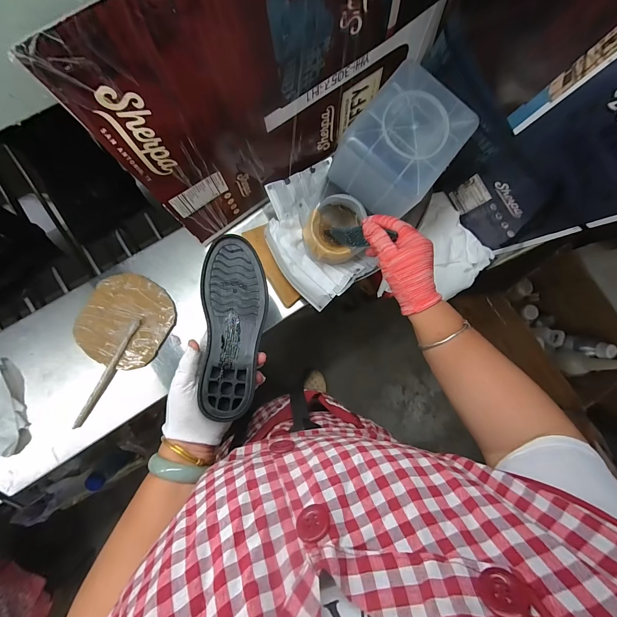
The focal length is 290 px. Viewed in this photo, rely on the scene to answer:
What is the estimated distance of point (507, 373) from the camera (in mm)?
315

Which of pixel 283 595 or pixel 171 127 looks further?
pixel 171 127

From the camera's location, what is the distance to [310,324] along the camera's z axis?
4.138 feet

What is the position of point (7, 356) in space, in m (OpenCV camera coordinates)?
(-0.511, 0.081, 0.493)

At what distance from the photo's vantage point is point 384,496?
213mm

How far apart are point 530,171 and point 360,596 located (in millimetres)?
479

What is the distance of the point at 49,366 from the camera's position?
1.599 feet

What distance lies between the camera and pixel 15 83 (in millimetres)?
240

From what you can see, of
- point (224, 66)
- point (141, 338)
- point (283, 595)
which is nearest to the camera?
point (283, 595)

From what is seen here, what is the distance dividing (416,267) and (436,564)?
267 mm

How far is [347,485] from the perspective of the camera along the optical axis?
8.81 inches

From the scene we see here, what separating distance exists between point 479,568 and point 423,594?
0.037 metres

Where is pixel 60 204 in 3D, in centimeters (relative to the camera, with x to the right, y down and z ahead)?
(-44.7, -18.7, 52.3)

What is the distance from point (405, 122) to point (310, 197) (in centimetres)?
19.3

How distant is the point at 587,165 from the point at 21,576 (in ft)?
5.132

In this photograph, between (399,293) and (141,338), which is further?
(141,338)

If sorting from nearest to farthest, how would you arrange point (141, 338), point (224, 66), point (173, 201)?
point (224, 66) → point (173, 201) → point (141, 338)

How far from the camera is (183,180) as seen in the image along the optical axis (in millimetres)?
375

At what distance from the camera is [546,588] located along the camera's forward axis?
0.160m

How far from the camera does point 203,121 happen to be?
1.049 ft

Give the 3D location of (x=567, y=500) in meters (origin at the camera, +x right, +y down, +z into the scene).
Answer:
(0.176, 0.131, 0.197)

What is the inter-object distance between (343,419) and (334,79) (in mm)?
468
